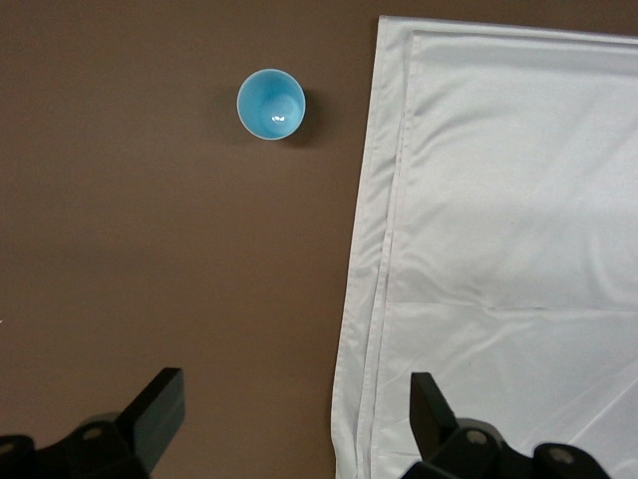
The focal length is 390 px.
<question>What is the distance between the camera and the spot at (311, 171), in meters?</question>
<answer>0.525 meters.</answer>
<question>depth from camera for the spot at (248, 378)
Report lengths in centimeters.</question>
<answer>58.5 centimeters.</answer>
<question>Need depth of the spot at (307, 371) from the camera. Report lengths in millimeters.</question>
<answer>580 millimeters.</answer>
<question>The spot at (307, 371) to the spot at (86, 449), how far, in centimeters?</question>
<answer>50.4 centimeters.</answer>
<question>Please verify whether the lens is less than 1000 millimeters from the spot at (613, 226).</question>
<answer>Yes.</answer>
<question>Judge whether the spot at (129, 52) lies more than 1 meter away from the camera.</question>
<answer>No.</answer>
